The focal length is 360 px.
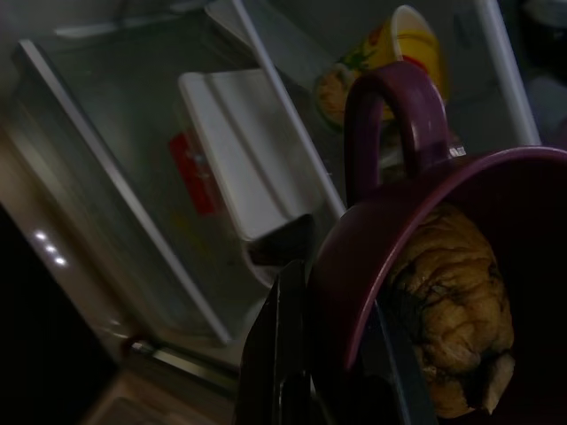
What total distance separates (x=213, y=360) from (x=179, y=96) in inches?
14.11

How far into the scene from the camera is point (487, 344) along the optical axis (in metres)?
0.098

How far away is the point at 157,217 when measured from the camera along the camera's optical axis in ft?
1.632

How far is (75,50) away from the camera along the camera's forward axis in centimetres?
47.0

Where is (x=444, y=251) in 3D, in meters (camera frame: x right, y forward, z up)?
(0.045, 0.100, -0.012)

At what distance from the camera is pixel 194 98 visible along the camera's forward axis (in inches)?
15.71

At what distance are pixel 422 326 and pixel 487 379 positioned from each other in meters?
0.026

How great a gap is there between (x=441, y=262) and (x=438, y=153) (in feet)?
0.103

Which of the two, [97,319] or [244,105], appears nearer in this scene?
[244,105]

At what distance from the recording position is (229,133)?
1.373 feet

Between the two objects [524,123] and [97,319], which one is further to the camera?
[97,319]

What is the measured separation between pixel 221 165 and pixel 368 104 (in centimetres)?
32.1

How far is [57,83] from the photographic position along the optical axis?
0.428 meters

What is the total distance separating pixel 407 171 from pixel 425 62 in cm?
24.7

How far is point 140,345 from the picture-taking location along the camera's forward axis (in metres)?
0.691

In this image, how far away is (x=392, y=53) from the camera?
26.8 cm

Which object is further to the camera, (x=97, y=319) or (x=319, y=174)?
(x=97, y=319)

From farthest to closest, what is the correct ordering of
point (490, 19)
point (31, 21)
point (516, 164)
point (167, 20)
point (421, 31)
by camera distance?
point (167, 20) → point (31, 21) → point (421, 31) → point (490, 19) → point (516, 164)

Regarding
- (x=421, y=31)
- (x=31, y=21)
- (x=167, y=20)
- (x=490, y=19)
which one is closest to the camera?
(x=490, y=19)

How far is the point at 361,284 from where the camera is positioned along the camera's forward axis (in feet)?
0.225

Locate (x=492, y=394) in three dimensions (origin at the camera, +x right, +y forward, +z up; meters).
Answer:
(0.057, 0.098, -0.051)

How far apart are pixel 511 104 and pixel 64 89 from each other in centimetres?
46.5

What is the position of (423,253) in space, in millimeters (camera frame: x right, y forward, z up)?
(39, 99, -13)
